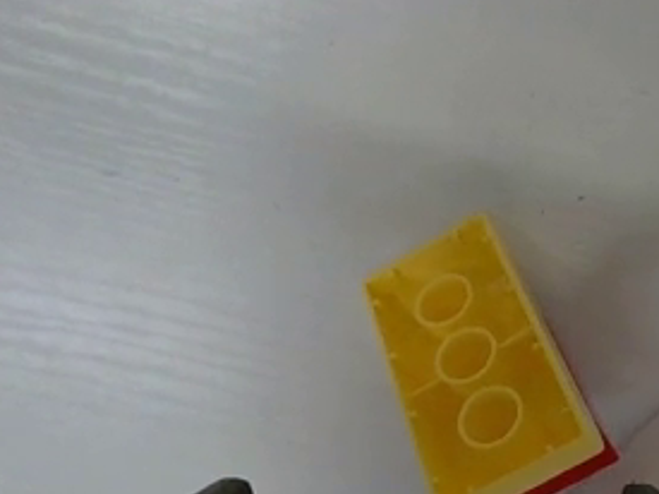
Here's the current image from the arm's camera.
[request] Is the yellow lego at (499, 418)'s width under 1.8 cm? True or false?
[reply] False
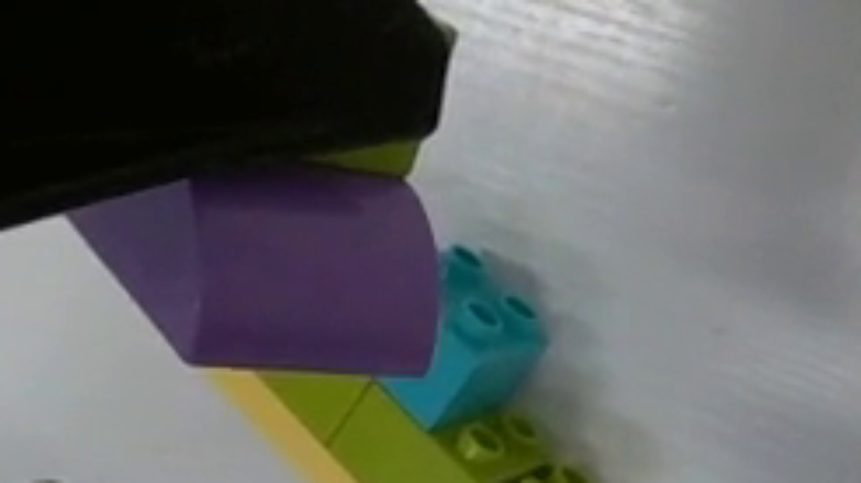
[request] Is the purple brick at (281, 267)'s width under 4 cm? True or false?
[reply] True
